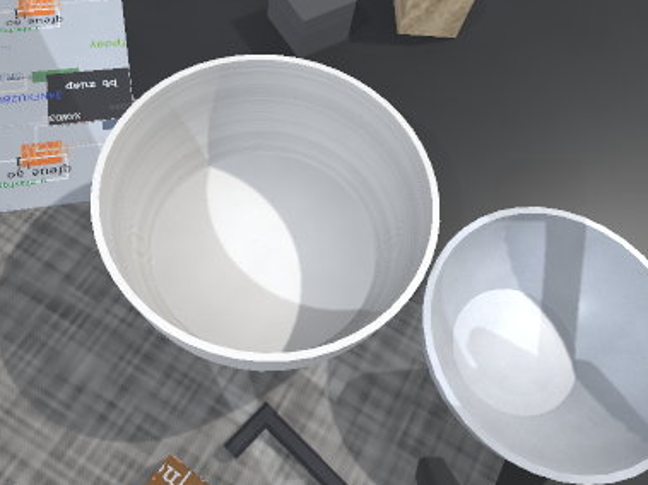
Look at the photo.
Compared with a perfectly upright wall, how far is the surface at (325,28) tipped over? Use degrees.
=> 0°
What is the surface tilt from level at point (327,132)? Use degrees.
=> 79°
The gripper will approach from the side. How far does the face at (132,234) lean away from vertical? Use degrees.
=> 13°
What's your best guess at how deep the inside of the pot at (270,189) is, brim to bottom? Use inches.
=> 2.0 inches
